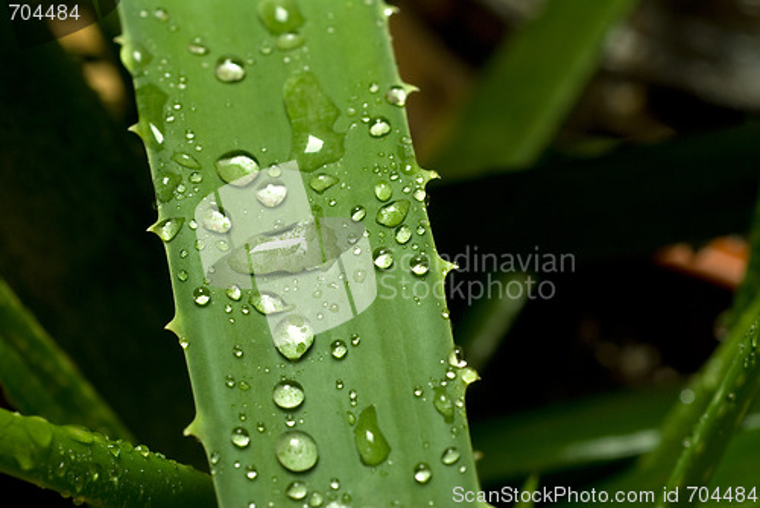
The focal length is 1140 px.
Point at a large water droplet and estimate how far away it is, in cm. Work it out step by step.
Pixel: (312, 122)
Edge pixels: (300, 73), (321, 166)
Apparent size = sqrt((321 - 300)**2 + (166 - 73)**2) = 95 px
Physical size ~ 1.6 cm
Depth = focal length * physical size / apparent size = 1140 * 1.6 / 95 = 19.2 cm
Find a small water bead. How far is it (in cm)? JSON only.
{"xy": [370, 438], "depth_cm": 17.7}
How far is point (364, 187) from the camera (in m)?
0.185
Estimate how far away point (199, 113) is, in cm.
18.5
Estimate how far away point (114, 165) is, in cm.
27.4
